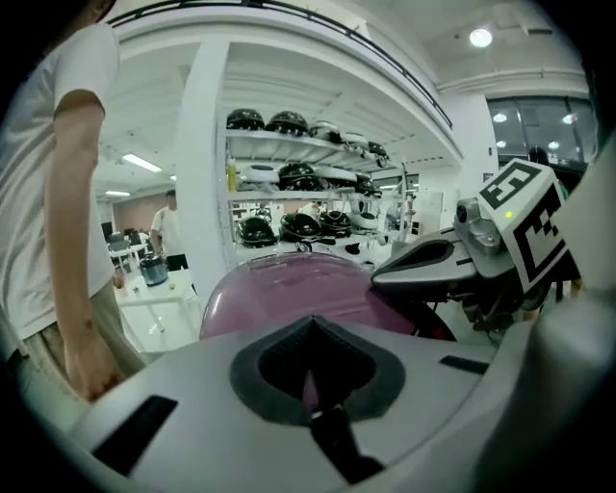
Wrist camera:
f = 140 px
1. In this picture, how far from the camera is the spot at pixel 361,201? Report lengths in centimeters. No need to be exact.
131
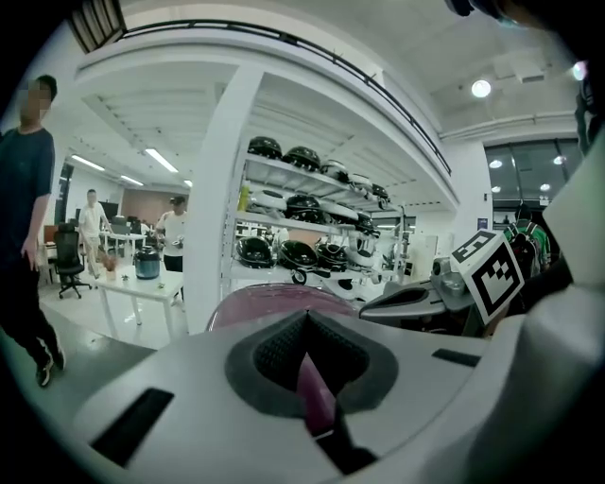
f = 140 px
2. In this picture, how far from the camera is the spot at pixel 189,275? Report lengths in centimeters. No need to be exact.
70
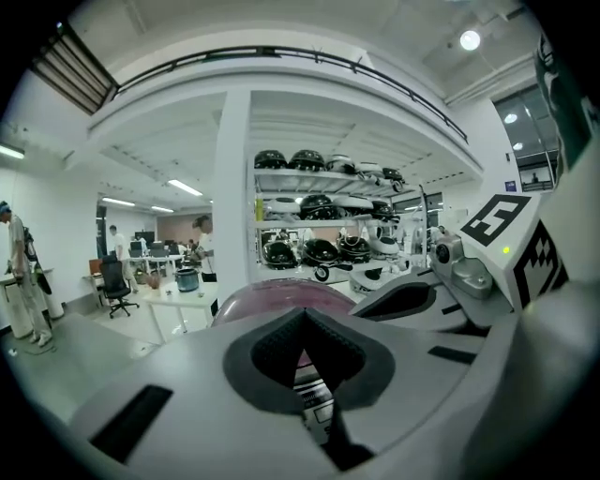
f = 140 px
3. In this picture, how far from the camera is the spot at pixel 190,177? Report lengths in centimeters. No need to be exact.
286
